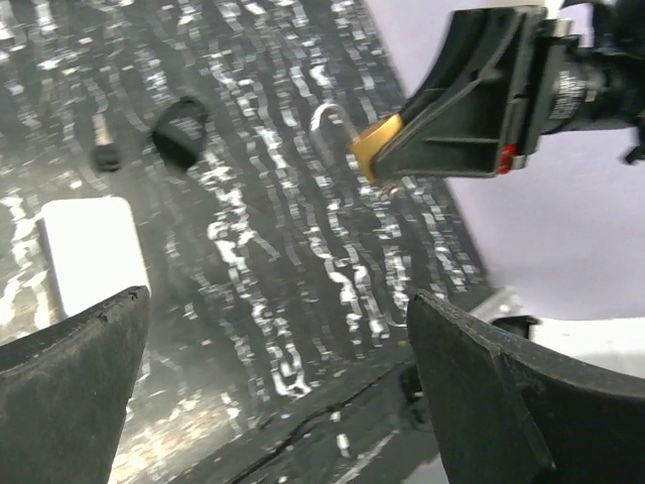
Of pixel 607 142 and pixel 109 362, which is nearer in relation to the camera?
pixel 109 362

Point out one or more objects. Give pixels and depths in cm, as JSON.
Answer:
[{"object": "padlock", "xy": [374, 146], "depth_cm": 28.0}, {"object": "tiny key", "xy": [106, 149], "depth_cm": 41.7}]

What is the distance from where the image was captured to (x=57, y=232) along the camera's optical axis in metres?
0.346

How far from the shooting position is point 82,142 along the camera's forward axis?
408mm

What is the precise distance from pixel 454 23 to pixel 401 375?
44.5cm

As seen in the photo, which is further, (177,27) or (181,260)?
(177,27)

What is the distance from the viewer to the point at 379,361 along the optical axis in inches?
22.92

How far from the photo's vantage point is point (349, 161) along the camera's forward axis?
26.68 inches

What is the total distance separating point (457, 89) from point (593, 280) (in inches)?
25.12

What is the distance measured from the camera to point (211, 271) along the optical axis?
0.457 m

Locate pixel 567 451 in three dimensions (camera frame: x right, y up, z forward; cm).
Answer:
(3.7, -3.2, 6.9)

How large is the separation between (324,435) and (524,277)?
0.535 metres

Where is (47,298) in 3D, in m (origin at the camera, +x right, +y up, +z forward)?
(-0.231, -0.048, 0.345)

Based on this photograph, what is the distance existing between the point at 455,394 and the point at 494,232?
79.8cm

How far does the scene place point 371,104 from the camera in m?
0.777

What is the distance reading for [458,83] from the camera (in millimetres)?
275

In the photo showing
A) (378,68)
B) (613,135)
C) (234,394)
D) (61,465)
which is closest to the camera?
(61,465)

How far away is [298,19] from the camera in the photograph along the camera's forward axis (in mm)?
716
